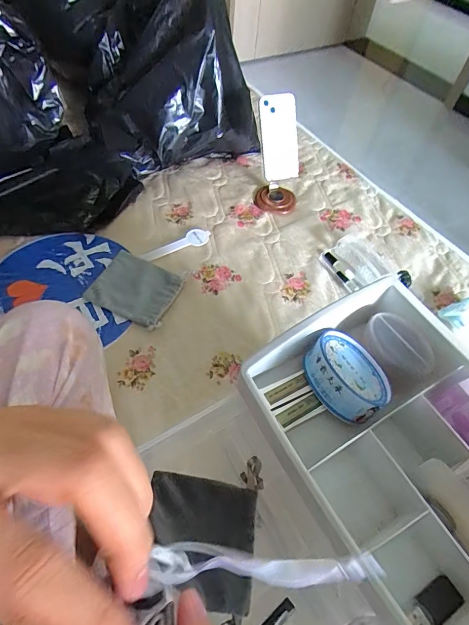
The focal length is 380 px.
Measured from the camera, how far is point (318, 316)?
326 millimetres

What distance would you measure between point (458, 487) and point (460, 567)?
0.232 feet

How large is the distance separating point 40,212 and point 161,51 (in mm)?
409

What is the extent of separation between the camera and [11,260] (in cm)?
68.2

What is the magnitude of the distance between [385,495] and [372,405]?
0.070 m

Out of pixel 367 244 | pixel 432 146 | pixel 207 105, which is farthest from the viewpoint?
pixel 432 146

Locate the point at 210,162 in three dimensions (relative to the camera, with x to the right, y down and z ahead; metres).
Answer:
(-0.056, -0.352, 0.884)

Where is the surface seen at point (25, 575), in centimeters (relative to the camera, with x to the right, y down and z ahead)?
(-6.2, 7.8, 11.1)

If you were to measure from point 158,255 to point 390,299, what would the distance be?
45.5cm

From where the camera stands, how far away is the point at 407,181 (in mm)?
1783

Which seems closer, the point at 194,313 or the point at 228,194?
the point at 194,313

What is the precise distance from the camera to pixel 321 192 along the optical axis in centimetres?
83.3

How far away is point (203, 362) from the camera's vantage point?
0.582 meters

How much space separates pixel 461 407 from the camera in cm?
29.0

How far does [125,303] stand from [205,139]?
1.409ft

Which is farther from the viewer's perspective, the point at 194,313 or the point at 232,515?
the point at 194,313

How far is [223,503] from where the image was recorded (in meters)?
0.340

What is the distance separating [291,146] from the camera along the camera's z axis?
0.750 meters

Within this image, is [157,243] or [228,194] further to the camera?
[228,194]

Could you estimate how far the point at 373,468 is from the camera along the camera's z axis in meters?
0.307

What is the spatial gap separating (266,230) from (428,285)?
32.4 centimetres

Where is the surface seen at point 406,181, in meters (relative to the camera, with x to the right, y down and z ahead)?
(0.815, -0.623, 1.789)

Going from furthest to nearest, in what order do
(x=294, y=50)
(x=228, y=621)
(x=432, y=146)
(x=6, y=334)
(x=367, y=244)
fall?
(x=294, y=50), (x=432, y=146), (x=367, y=244), (x=6, y=334), (x=228, y=621)
